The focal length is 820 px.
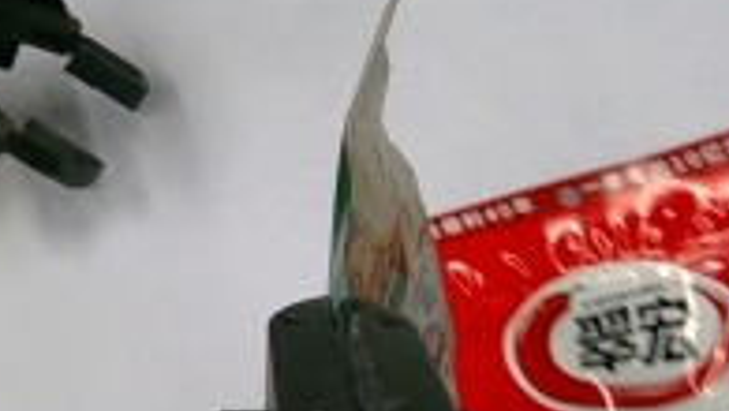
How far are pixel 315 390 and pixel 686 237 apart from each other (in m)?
0.286

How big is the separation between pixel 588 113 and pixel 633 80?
0.028 meters

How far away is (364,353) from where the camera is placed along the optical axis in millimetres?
94

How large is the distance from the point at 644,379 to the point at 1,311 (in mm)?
281

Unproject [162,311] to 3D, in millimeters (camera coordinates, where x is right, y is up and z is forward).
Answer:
(-90, -47, 354)

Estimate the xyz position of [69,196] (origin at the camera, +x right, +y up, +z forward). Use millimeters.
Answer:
(-152, 6, 406)

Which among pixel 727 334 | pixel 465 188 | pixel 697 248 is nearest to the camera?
pixel 727 334

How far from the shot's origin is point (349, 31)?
446 mm

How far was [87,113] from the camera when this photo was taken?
0.442 meters

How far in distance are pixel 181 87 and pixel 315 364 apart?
370mm

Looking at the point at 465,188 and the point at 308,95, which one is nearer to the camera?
the point at 465,188

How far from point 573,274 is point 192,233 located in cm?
17.0

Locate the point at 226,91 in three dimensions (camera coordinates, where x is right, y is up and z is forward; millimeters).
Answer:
(-74, 60, 434)

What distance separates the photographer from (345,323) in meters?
0.111

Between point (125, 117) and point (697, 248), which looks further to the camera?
point (125, 117)

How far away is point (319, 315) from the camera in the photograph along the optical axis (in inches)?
4.71

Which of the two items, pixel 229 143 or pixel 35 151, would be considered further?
pixel 229 143

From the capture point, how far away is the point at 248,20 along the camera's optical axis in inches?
18.31

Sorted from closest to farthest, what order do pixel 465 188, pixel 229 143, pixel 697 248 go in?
pixel 697 248 → pixel 465 188 → pixel 229 143

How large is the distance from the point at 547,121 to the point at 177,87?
7.56 inches

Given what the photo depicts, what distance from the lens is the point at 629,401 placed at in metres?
0.298

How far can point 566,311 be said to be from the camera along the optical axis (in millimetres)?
326

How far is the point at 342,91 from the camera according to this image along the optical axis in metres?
0.420
